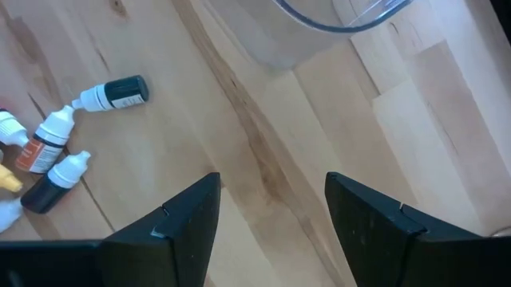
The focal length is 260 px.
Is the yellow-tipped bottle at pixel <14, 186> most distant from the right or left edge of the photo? right
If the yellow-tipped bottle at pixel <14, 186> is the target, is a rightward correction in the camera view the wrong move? yes
